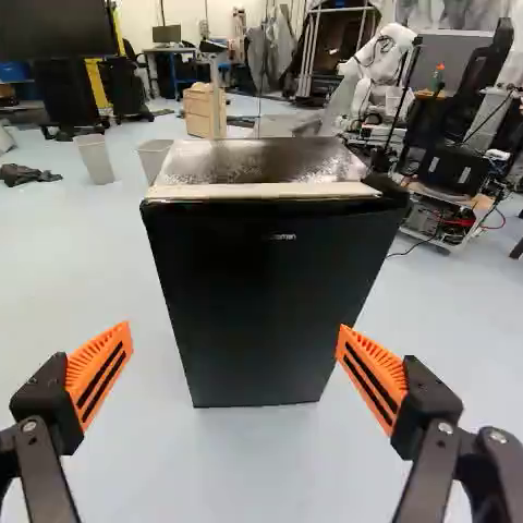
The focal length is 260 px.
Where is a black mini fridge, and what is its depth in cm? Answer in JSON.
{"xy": [271, 244], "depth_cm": 49.1}
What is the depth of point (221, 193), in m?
0.467
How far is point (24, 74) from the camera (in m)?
4.010
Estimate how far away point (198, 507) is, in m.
0.723
